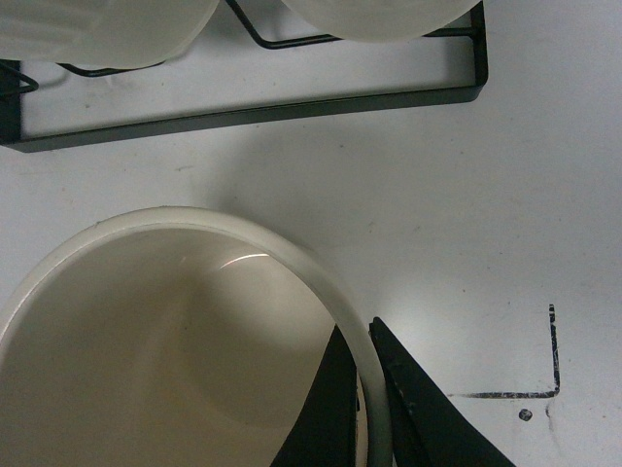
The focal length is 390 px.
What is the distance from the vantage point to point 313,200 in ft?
0.567

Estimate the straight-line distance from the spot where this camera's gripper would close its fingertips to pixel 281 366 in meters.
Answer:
0.062

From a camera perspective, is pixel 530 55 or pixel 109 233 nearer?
pixel 109 233

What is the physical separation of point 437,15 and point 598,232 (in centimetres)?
10.9

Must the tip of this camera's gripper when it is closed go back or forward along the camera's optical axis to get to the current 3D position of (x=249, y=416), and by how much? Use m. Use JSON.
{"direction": "forward", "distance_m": 0.048}

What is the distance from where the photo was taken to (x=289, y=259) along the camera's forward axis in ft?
0.256

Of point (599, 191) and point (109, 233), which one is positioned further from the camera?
point (599, 191)

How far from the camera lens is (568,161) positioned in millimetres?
156

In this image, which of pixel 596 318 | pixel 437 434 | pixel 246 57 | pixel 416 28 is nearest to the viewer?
pixel 437 434

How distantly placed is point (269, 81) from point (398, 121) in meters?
0.061

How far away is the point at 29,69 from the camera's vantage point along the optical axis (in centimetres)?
19.6

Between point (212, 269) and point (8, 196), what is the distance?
0.440 ft

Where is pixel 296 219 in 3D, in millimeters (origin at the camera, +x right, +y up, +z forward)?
(-7, 8, 174)

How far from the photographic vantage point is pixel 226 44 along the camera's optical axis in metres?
0.178

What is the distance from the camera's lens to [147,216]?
8.3 cm

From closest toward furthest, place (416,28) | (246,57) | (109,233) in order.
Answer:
(109,233) < (416,28) < (246,57)

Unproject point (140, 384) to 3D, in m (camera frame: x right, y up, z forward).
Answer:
(-0.059, -0.051, 0.133)

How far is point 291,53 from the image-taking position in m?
0.172

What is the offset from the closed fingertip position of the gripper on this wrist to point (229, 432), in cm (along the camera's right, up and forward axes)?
(-3.9, -5.0, 4.4)

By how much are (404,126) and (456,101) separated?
24mm

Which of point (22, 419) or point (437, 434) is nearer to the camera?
point (437, 434)

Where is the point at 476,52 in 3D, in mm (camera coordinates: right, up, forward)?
(68, 77, 158)

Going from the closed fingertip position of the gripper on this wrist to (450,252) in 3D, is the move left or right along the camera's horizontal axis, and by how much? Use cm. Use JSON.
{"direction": "right", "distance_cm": 5.0}

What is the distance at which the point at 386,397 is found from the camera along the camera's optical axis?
7.6cm

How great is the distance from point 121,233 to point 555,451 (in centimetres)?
17.4

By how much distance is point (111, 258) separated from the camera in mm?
95

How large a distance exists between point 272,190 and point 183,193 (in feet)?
0.145
